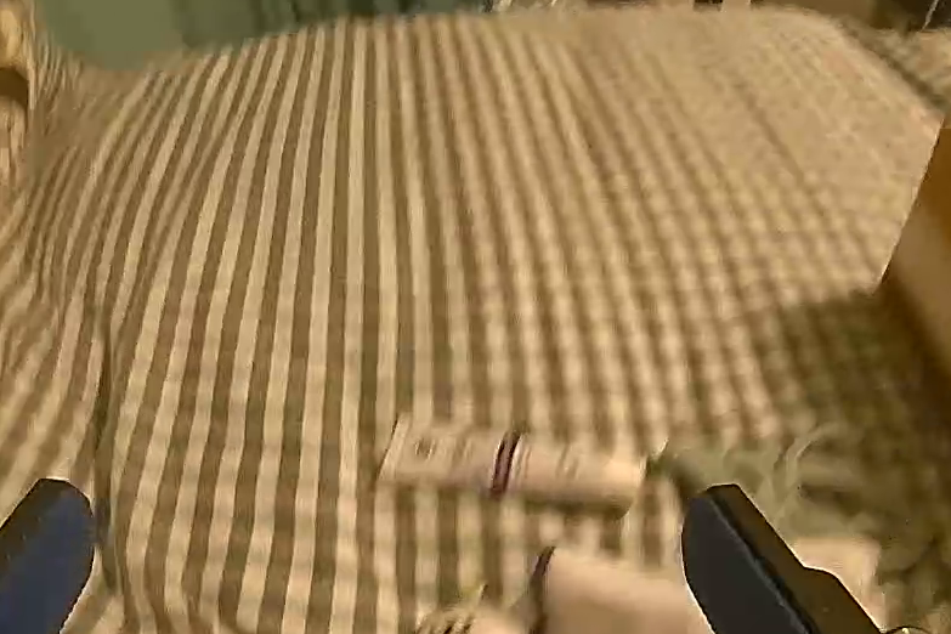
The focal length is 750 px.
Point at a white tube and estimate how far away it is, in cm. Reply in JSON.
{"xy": [425, 454], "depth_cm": 33.1}
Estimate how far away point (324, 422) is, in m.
0.351
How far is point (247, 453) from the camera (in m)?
0.337
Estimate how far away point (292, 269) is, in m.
0.425
